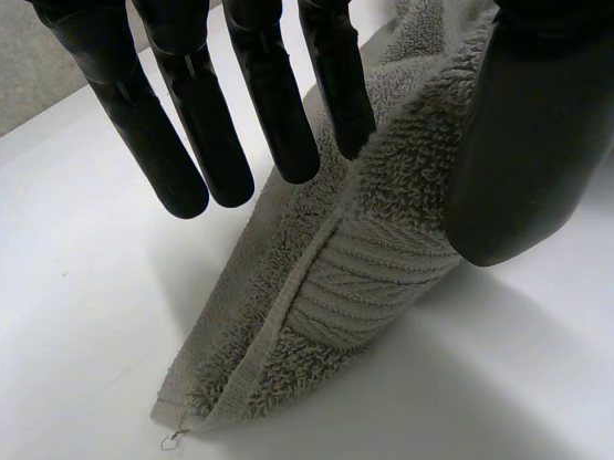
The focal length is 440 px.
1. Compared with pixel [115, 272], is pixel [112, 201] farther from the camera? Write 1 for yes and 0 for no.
1
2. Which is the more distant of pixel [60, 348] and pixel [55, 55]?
pixel [55, 55]
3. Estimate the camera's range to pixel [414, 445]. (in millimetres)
130mm
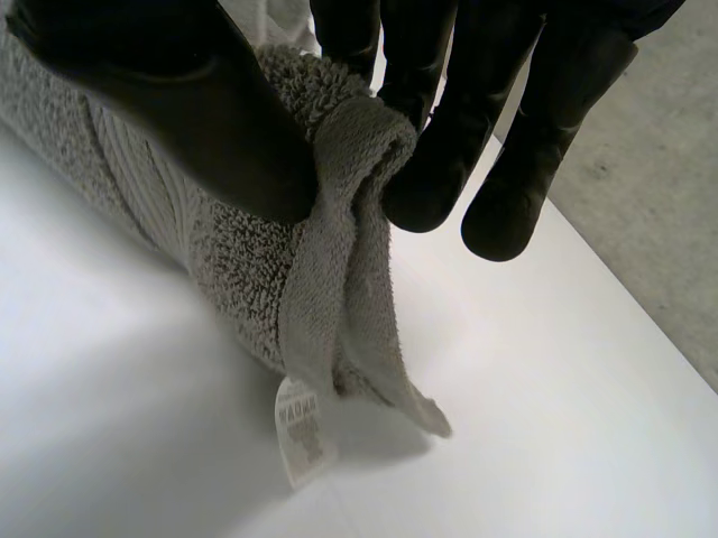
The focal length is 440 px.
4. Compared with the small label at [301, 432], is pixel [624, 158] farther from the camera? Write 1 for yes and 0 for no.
1
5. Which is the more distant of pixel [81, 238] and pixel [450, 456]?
pixel [450, 456]
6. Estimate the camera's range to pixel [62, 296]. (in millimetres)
179mm
